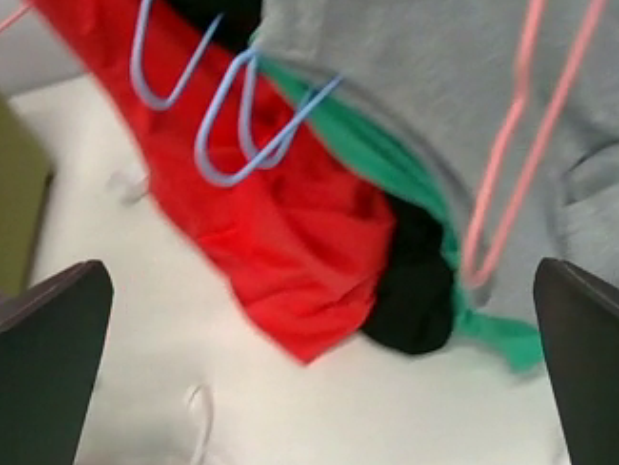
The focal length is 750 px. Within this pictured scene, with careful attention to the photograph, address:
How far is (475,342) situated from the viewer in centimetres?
57.3

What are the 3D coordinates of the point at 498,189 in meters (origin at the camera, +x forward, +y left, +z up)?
(0.449, -0.115, 0.026)

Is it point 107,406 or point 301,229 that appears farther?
point 107,406

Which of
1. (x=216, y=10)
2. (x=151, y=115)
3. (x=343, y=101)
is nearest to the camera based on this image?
(x=343, y=101)

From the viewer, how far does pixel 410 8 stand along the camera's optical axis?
1.186ft

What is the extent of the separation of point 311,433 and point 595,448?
1.563ft

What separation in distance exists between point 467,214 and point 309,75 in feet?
0.52

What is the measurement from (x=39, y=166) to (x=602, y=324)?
776 mm

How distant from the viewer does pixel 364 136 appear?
1.349 ft

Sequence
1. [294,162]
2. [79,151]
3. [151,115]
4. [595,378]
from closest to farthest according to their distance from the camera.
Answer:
1. [595,378]
2. [151,115]
3. [294,162]
4. [79,151]

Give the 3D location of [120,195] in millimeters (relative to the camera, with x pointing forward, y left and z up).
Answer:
(759, 192, 39)

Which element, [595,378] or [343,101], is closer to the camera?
[595,378]

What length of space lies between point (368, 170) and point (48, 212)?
49.3 cm

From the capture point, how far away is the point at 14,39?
0.90m

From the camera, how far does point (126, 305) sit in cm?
70.6

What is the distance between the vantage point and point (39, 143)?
2.669 feet

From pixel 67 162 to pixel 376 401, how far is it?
468mm

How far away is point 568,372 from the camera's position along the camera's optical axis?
13.2 centimetres

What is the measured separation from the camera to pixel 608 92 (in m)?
0.49

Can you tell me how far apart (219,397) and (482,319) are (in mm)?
234

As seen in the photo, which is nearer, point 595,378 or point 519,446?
point 595,378

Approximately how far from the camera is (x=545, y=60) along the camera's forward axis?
0.45 metres

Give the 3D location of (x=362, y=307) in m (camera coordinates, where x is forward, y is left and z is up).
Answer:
(0.590, -0.042, -0.058)
